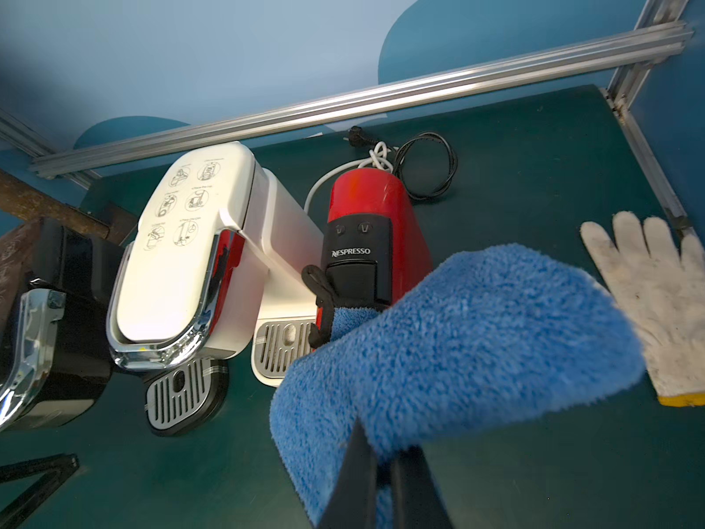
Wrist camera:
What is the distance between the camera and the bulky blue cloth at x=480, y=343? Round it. Approximately 3 inches.
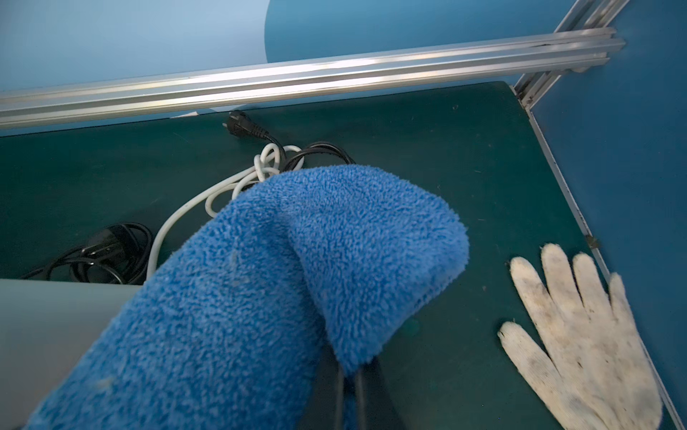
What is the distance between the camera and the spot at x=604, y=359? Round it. Approximately 10 inches.
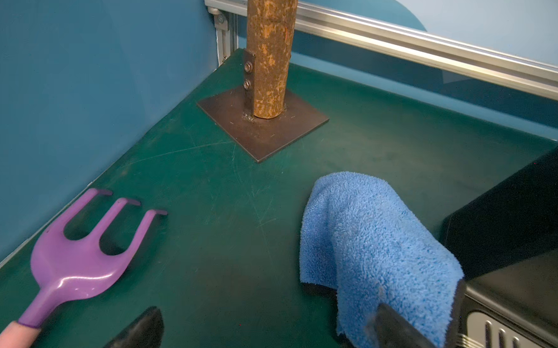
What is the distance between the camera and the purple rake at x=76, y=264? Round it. Approximately 6 inches.
